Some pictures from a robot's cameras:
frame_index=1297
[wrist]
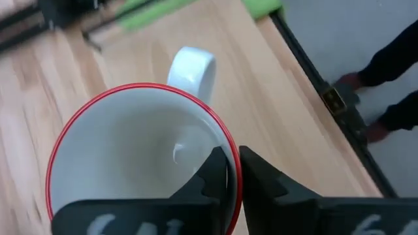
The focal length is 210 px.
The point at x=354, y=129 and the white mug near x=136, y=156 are 360 millimeters apart.
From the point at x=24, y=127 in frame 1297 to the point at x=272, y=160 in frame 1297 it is 502 millimeters.
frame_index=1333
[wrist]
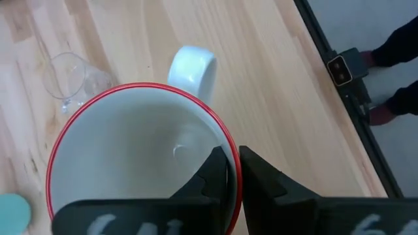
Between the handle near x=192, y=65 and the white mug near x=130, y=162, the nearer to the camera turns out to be the handle.
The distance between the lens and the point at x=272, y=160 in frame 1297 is 234 millimeters.
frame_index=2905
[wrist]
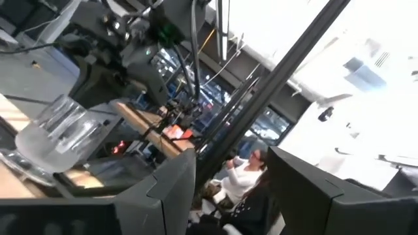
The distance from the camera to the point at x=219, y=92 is 4744 millimeters.
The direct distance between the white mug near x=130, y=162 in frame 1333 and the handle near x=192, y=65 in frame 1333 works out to 74 millimeters.
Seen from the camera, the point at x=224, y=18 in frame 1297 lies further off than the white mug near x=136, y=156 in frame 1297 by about 137 millimeters.
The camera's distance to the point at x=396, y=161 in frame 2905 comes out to 2780 millimeters.
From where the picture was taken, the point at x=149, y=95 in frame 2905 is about 276 millimeters away.
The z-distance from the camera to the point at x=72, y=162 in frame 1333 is 103 millimeters.
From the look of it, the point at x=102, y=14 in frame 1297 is 466 millimeters from the camera.
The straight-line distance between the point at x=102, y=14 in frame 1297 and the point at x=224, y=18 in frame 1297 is 341 millimeters.
